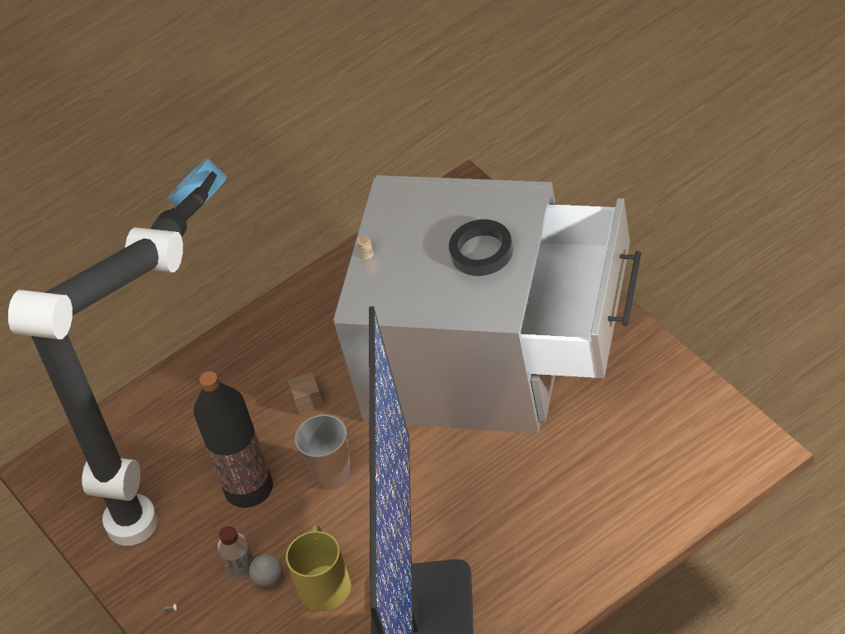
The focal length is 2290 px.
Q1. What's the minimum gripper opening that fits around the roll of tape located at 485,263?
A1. Roughly 11 cm.

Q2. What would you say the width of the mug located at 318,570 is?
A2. Around 9 cm, I'd say.

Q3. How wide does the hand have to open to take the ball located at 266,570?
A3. Around 6 cm, I'd say.

